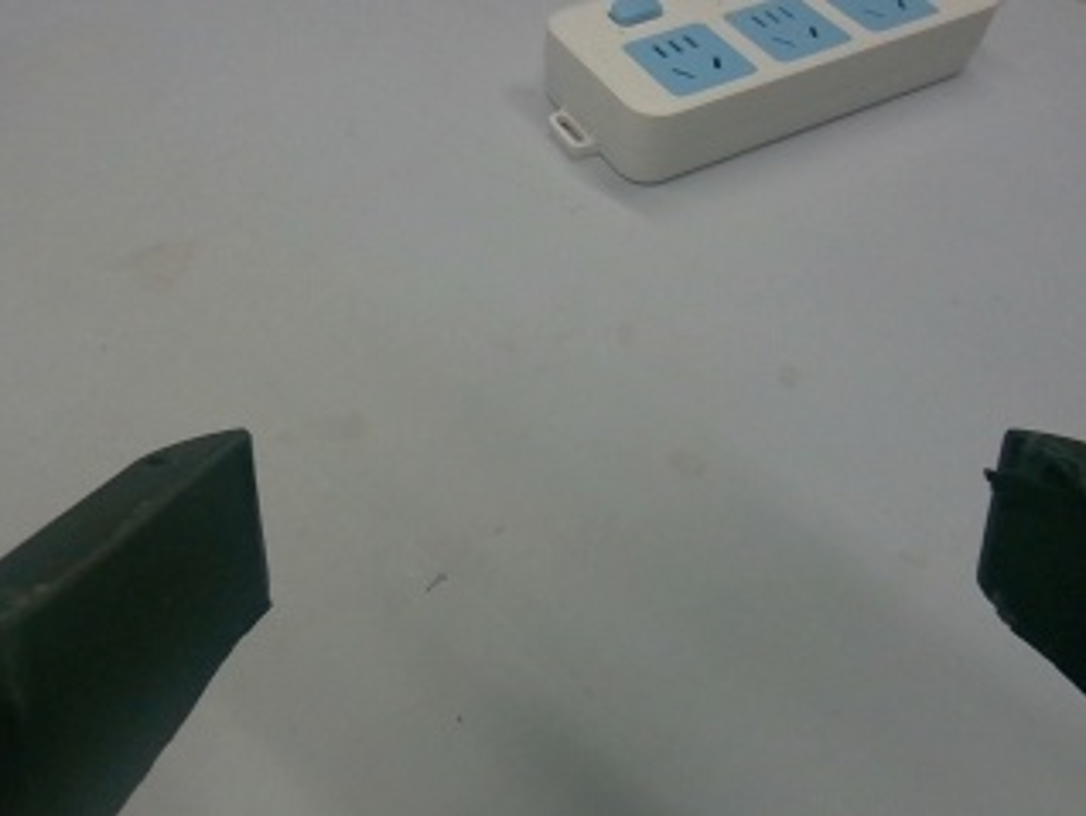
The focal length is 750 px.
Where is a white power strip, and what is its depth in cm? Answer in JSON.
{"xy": [684, 76], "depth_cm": 23.9}
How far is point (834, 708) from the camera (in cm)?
16.1
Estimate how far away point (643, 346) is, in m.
0.214
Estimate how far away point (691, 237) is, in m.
0.240
